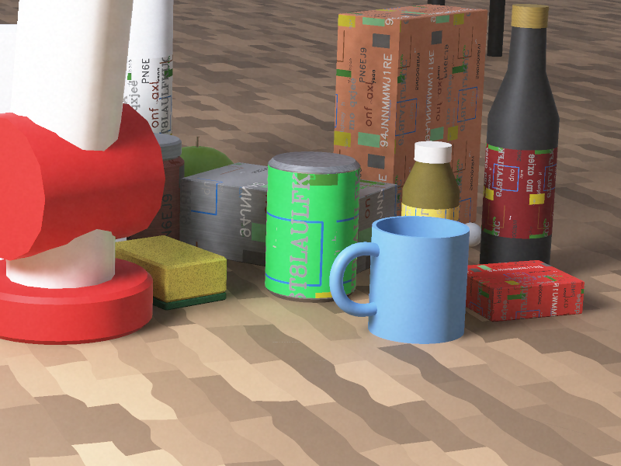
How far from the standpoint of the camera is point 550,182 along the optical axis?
134.3 centimetres

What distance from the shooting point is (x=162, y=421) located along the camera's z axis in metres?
1.002

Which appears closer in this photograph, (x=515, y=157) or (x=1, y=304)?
(x=1, y=304)

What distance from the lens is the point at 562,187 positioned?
176.2cm

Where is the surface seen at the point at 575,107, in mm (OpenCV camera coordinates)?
(387, -183, 2342)

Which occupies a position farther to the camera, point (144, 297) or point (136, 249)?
point (136, 249)

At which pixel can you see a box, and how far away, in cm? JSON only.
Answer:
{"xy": [411, 92], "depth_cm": 144.5}

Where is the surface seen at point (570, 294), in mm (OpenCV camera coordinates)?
(204, 49, 1262)

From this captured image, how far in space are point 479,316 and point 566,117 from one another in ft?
3.420

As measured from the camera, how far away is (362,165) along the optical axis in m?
1.460

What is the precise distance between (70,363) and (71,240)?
98 millimetres

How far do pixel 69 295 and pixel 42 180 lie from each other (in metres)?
0.090

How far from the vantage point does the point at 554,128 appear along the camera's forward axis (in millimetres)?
1333

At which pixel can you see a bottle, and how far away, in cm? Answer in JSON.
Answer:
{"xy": [521, 150], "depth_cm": 132.6}

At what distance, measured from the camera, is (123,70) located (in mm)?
1150

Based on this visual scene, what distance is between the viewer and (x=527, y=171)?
4.362 feet

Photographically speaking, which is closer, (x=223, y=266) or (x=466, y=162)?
(x=223, y=266)

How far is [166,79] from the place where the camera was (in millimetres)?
1536

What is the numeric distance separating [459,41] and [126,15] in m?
0.456
